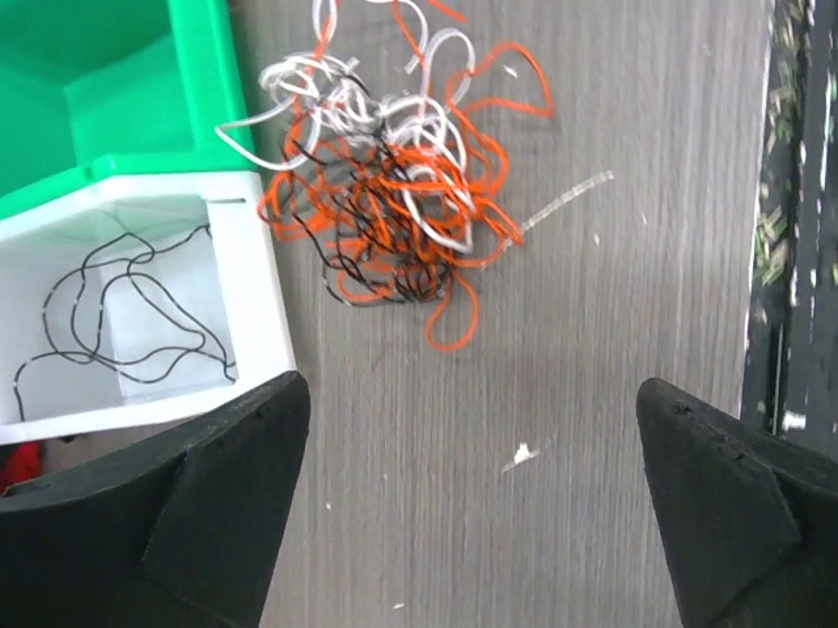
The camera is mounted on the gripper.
> Figure out the distance from the fingertips to the white bin at (x=81, y=398). Use metres. Number only.
0.328
> How far off are the gripper fingertips from the green bin at (x=85, y=88)? Use metres. Number only.
0.388
